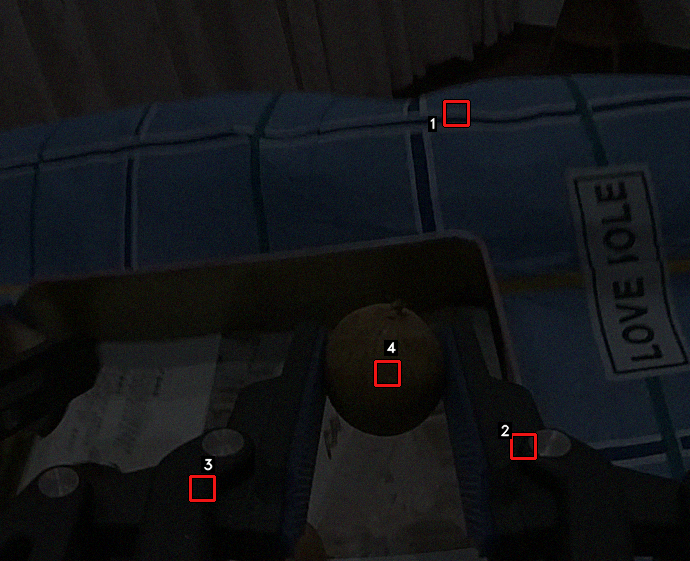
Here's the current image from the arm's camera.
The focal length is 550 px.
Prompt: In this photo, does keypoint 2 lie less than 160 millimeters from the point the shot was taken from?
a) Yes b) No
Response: a

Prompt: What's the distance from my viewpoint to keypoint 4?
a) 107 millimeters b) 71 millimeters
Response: a

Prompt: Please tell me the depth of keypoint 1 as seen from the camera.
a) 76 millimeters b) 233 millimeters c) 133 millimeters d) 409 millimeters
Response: b

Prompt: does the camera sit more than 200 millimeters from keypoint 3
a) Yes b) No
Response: b

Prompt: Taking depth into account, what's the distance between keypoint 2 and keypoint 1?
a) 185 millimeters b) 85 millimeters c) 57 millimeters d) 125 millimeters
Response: a

